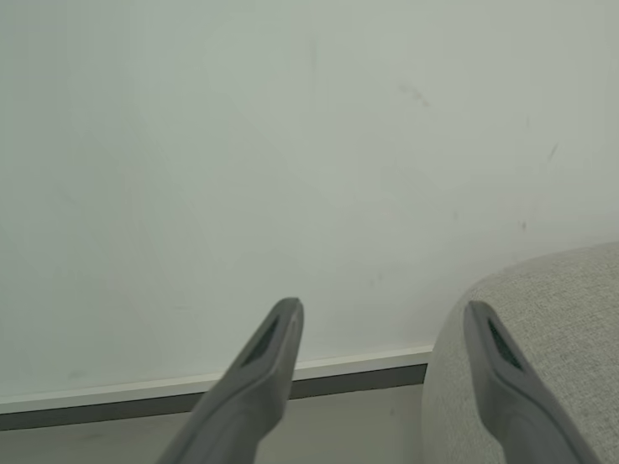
1. What depth would a depth sensor at the camera report for the spot at (2, 363)?
27.1 inches
2. Is the camera more than 40 inches away from the spot at (38, 209)? Yes or no?
no
3. i need the depth for the spot at (337, 405)
24.5 inches
4. Which is the more faraway one, the spot at (55, 70) or the spot at (151, 269)?
the spot at (151, 269)
5. how about the plain pale wall near (272, 120), is it farther than 8 inches from the camera
Yes or no?
yes
